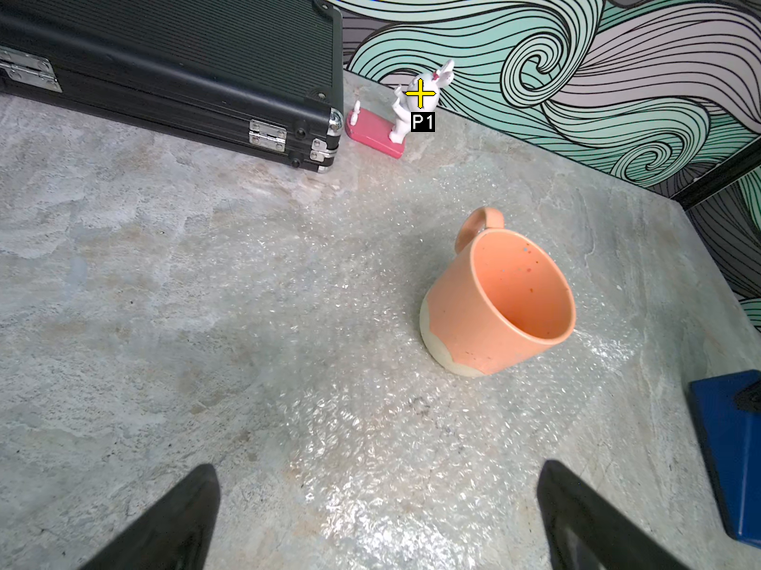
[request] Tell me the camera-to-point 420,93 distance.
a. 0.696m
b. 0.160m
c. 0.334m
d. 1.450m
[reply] c
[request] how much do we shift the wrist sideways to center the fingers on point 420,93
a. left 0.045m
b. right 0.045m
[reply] b
